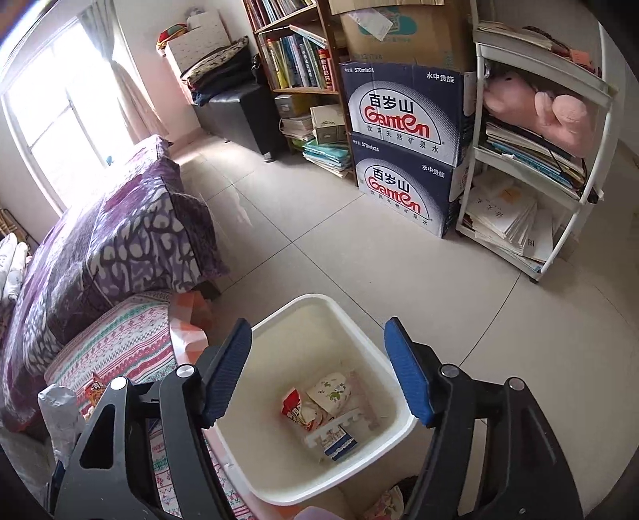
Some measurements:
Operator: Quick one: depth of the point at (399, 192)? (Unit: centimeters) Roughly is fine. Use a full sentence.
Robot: The point at (399, 192) has a depth from the camera of 69 centimeters.
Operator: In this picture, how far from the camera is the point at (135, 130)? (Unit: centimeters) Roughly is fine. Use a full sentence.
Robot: Along the camera's viewing axis, the point at (135, 130) is 150 centimeters out.
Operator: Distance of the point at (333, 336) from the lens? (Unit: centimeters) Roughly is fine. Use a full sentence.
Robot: The point at (333, 336) appears at a camera distance of 38 centimeters.
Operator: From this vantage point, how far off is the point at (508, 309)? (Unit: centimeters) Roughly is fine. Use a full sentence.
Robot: From the lens, the point at (508, 309) is about 48 centimeters away.
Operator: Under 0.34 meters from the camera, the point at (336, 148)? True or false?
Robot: False.
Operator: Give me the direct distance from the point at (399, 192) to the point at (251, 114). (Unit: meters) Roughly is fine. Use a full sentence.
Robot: Measured in 3D, the distance from the point at (399, 192) to the point at (251, 114) is 0.75 meters.
